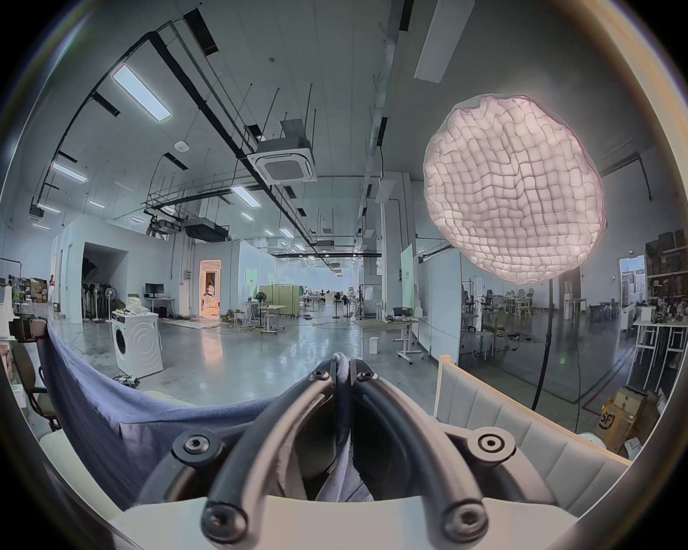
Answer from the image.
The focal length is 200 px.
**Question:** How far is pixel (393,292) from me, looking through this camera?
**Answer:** ~591.3 centimetres

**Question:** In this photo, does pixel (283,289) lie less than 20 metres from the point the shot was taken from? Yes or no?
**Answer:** Yes

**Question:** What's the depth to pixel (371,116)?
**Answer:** ~388.2 centimetres

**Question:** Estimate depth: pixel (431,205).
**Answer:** ~93.4 centimetres

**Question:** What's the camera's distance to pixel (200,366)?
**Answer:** ~250.8 centimetres

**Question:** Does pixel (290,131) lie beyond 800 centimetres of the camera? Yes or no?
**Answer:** No

